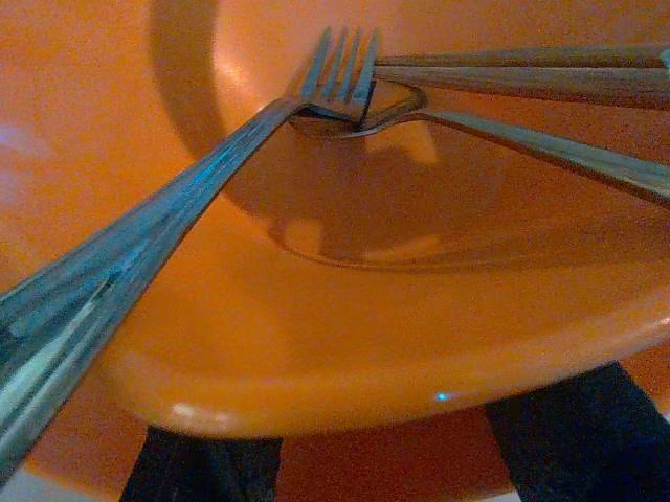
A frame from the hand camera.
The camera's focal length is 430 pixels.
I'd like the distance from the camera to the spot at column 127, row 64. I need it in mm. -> 114 mm
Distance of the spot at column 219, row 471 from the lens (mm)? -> 63 mm
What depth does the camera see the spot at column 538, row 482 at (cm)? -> 6.6 cm
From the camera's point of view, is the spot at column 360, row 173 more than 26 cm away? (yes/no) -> no
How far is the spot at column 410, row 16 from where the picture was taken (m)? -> 0.123 m
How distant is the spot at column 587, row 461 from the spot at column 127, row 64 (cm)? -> 13.4 cm
